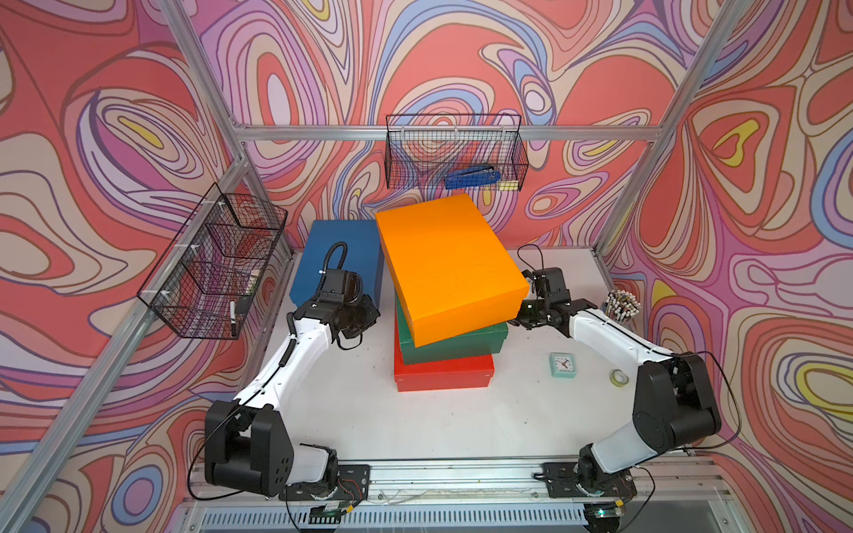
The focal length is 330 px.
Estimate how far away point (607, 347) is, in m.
0.557
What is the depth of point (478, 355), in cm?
81.5
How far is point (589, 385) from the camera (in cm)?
90.2
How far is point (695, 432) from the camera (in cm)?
45.4
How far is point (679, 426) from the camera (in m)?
0.454
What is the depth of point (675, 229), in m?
0.883
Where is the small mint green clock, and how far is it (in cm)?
(562, 365), 91.4 cm
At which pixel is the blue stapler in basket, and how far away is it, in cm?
(474, 176), 83.0 cm
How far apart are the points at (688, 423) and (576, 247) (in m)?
0.893
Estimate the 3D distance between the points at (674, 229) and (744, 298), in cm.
26.4
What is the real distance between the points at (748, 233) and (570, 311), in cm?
42.2
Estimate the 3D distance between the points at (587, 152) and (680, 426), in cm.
80.3
